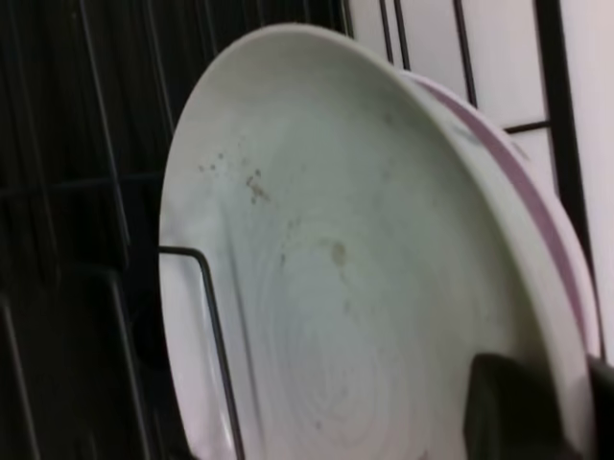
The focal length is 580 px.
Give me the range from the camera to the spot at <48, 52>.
0.276 m.
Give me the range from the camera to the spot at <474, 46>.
0.341 m.
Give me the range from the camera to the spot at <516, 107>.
0.327 m.
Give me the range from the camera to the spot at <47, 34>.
0.276 m.
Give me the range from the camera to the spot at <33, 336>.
0.267 m.
